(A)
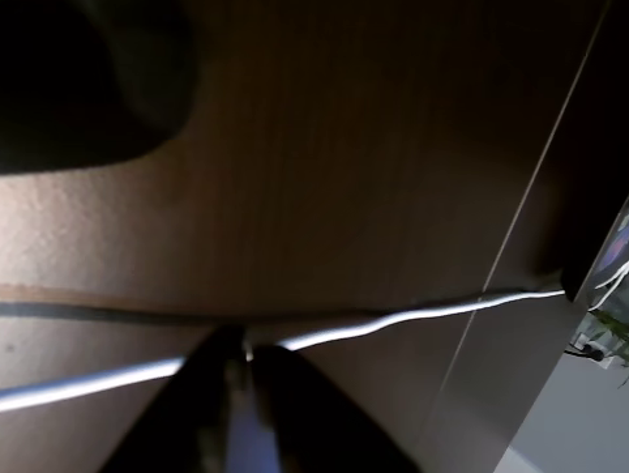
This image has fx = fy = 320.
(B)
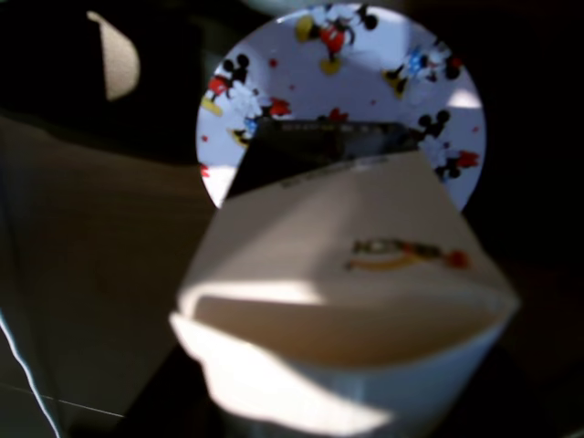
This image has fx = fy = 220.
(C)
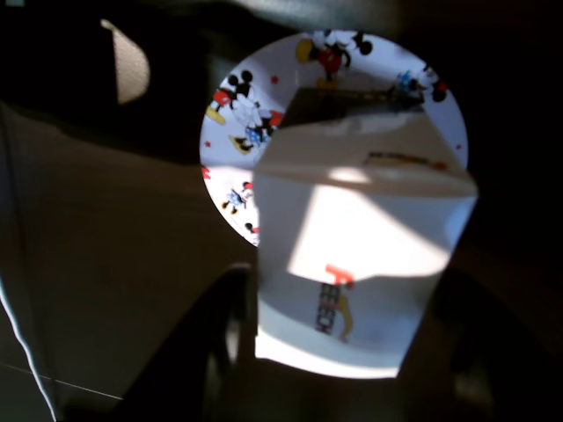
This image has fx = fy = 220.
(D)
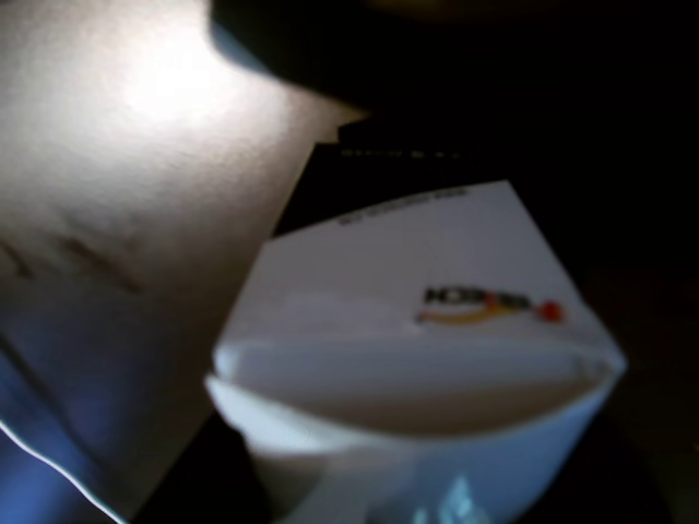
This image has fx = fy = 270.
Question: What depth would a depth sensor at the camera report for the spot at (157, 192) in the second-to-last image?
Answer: It's about 0.149 m away.

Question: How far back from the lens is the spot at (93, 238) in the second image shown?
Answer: The depth is 0.164 m.

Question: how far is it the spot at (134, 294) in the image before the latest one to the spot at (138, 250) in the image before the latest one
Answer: roughly 0.047 m

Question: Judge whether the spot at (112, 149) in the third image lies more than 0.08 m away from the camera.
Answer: Yep.

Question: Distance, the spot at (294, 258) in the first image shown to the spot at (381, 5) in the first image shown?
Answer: My estimate is 0.072 m.

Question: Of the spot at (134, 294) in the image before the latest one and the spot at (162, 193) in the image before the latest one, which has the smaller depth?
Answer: The spot at (162, 193) in the image before the latest one is closer.

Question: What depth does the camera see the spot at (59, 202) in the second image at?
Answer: 0.151 m or so.

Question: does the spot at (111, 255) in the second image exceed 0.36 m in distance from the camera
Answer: Nope.

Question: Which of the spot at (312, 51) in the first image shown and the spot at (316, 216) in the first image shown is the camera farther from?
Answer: I think the spot at (316, 216) in the first image shown.

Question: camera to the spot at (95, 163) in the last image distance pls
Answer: About 0.086 m from the camera.

